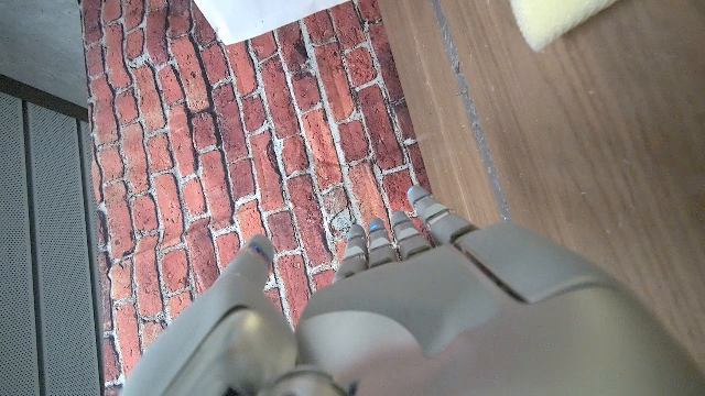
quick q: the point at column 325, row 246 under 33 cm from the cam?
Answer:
No
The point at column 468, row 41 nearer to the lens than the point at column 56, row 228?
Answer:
Yes
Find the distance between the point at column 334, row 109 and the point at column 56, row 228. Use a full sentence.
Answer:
The vector from the point at column 334, row 109 to the point at column 56, row 228 has a length of 146.9 cm.
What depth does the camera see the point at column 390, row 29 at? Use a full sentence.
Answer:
In camera coordinates, the point at column 390, row 29 has a depth of 50.4 cm.
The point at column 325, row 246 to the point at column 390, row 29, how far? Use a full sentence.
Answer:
The straight-line distance between the point at column 325, row 246 and the point at column 390, row 29 is 44.0 cm.
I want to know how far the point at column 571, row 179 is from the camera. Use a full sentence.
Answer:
Along the camera's viewing axis, the point at column 571, row 179 is 15.6 cm out.
